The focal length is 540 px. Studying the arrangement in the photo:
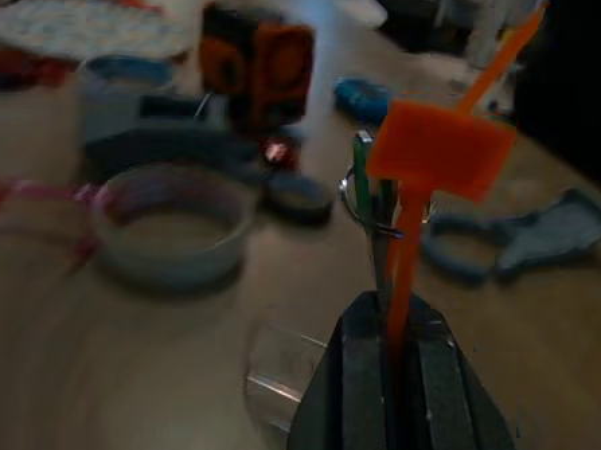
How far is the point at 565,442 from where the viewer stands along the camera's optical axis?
24.7 cm

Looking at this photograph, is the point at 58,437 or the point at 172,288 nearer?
the point at 58,437

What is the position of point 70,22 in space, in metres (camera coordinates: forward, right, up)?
(0.597, -0.244, 0.216)

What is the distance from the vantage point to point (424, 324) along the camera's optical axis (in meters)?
0.086

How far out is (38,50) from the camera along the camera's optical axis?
51.6cm

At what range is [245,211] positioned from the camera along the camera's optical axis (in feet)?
1.093

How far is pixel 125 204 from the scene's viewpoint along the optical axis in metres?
0.329

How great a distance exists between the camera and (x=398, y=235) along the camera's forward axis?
0.096m

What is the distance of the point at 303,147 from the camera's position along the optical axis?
0.472 m

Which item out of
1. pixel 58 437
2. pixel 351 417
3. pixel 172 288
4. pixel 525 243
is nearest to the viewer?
pixel 351 417

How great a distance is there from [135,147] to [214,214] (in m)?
0.068

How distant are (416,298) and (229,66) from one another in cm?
39.0

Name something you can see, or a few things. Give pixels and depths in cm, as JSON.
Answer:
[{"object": "keys", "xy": [375, 196], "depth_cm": 10.4}]

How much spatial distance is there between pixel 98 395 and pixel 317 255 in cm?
14.8

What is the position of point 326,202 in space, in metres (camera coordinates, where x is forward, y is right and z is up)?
(0.367, 0.018, 0.015)

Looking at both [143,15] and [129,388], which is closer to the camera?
[129,388]

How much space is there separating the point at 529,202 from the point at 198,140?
30.5cm

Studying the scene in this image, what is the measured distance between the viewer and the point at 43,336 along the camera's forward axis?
0.248m
